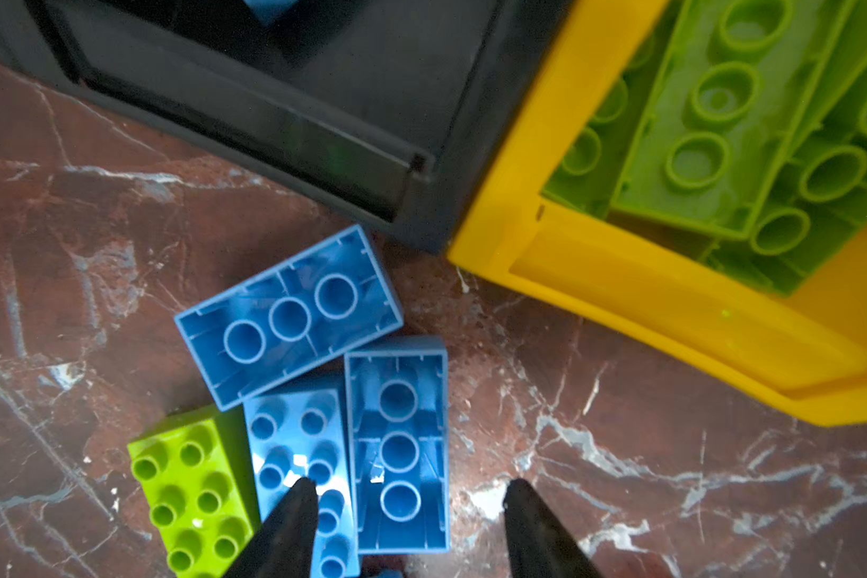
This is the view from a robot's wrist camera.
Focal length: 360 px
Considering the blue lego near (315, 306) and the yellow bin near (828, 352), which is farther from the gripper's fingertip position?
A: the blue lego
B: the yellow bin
B

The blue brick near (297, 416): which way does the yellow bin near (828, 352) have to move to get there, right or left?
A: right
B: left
B

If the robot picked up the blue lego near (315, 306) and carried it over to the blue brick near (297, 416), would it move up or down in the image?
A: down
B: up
A

